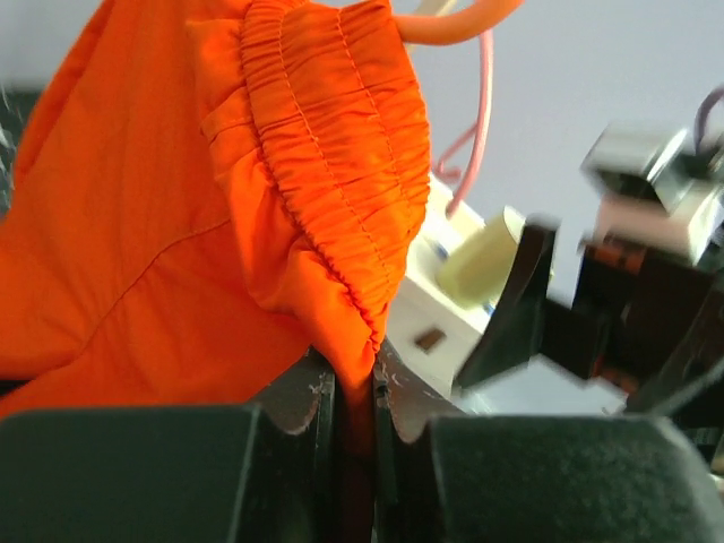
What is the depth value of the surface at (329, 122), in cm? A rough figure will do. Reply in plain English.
The camera sees the surface at (329, 122) at a depth of 12 centimetres.
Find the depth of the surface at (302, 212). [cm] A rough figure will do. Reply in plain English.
The estimated depth of the surface at (302, 212) from the camera is 12 centimetres.
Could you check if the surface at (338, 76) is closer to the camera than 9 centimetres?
no
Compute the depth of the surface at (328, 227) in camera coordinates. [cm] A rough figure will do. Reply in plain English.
The surface at (328, 227) lies at roughly 11 centimetres from the camera.
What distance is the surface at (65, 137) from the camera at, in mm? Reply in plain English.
Measured from the camera, the surface at (65, 137) is 171 millimetres away.
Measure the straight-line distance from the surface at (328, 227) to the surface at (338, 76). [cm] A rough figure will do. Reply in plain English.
The straight-line distance between the surface at (328, 227) and the surface at (338, 76) is 4 centimetres.
